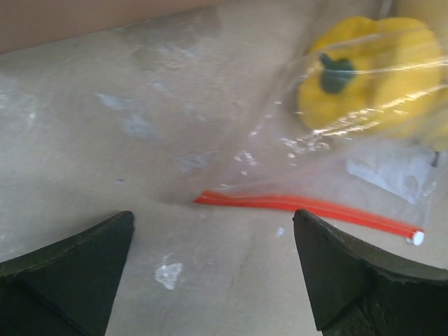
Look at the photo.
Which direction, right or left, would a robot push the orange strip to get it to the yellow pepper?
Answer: Right.
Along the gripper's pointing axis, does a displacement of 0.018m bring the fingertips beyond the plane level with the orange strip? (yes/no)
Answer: No.
